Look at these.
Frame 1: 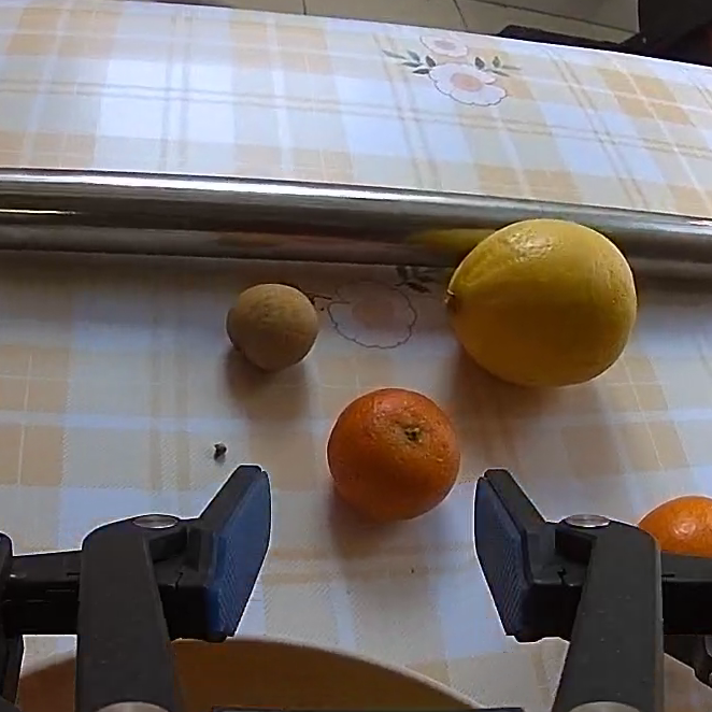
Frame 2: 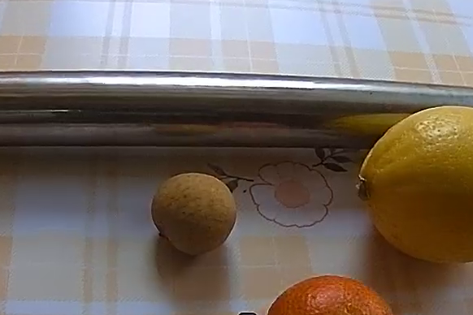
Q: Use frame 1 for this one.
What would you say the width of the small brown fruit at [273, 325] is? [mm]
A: 28 millimetres
